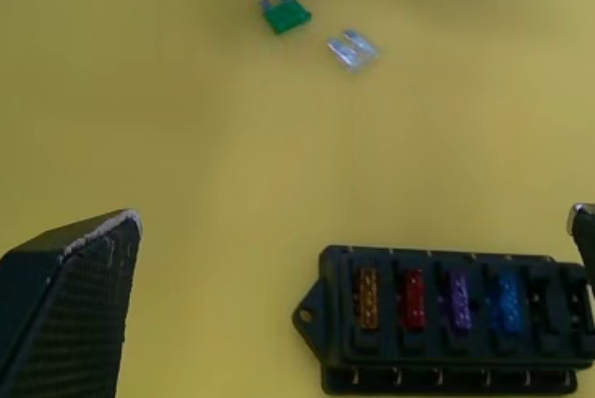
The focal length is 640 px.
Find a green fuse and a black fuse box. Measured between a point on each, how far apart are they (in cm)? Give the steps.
Green fuse: pixel (284, 12), depth: about 26.6 cm
Black fuse box: pixel (394, 320), depth: about 19.7 cm
Difference in the image plane: about 11.7 cm
Depth difference = 26.6 - 19.7 = 6.9 cm
Total distance = sqrt(difference in the image plane^2 + depth difference^2) = sqrt(11.7^2 + 6.9^2) = 13.6 cm
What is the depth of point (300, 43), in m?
0.263
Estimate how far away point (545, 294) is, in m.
0.207
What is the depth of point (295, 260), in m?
0.226
